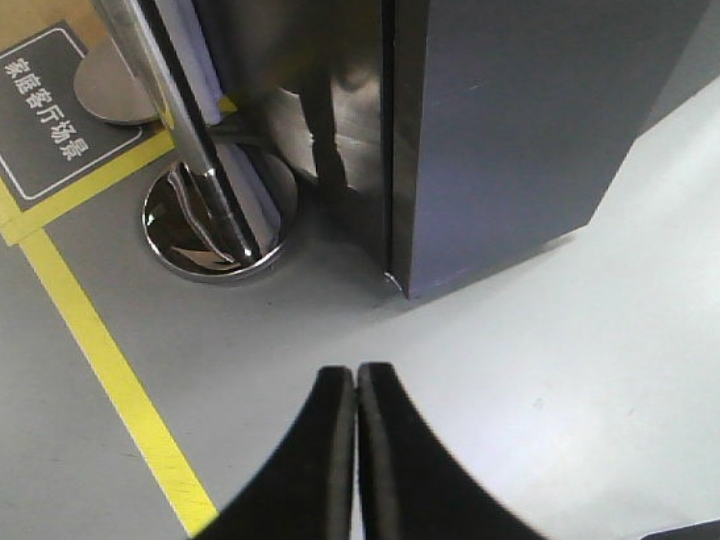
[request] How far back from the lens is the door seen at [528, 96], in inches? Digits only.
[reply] 30.1
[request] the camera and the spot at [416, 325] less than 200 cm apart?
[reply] Yep.
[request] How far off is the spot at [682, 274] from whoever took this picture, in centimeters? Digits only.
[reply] 116.6
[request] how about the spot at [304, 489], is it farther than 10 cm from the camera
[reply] Nope.
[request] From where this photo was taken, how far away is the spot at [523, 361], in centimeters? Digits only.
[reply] 112.5
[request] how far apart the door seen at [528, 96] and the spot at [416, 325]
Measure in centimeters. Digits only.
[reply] 51.6
